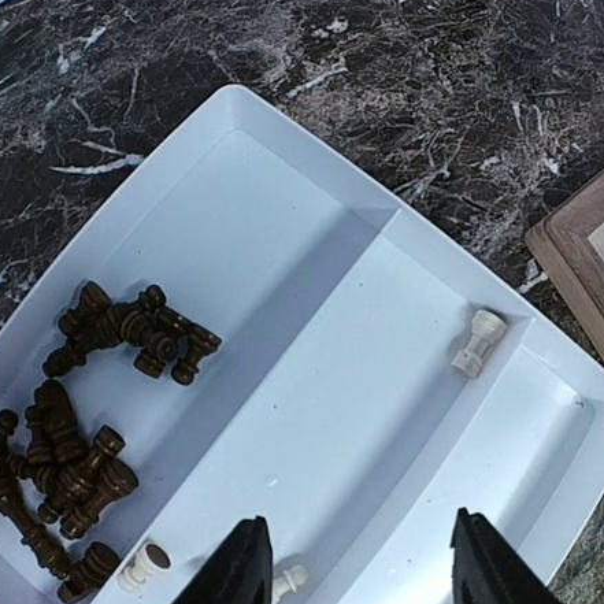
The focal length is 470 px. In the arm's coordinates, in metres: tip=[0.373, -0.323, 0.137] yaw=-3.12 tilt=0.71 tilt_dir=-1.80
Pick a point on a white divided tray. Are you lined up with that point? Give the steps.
White divided tray: pixel (330, 423)
Going straight down, the gripper lands at: (309, 474)
Gap right in the picture ≈ 0.011 m
Gap up in the picture ≈ 0.024 m
Picture right, in the arm's axes = (cos(yaw), sin(yaw)) = (cos(-3.12), sin(-3.12)) = (-1.000, -0.022)
Picture up, in the arm's axes = (-sin(yaw), cos(yaw)) = (0.022, -1.000)
Move = gap right * picture right + gap up * picture up = 0.011 * (-1.000, -0.022) + 0.024 * (0.022, -1.000) = (-0.010, -0.024) m
Goal = tip + move = (0.373, -0.323) + (-0.010, -0.024) = (0.363, -0.347) m
Distance to move = sqrt((-0.010)^2 + (-0.024)^2) = 0.026 m
Lined up (within 0.02 m)? 0.026 >= 0.02, so no
